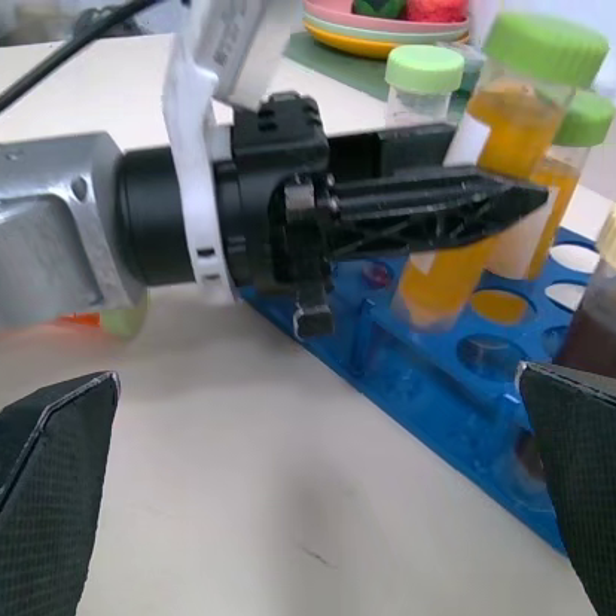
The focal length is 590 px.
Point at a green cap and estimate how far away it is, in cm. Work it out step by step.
Location: (545, 48)
Endpoints: (491, 28), (599, 67)
Size in pixels = √((599 − 491)² + (67 − 28)²) = 115 px
Real size ≈ 3.5 cm
Distance from the camera = focal length × real size / size in pixels = 590 × 3.5 / 115 = 18.0 cm
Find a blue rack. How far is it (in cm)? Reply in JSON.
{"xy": [442, 386], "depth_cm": 23.4}
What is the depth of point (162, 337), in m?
0.287
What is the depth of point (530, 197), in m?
0.187
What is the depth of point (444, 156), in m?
0.235
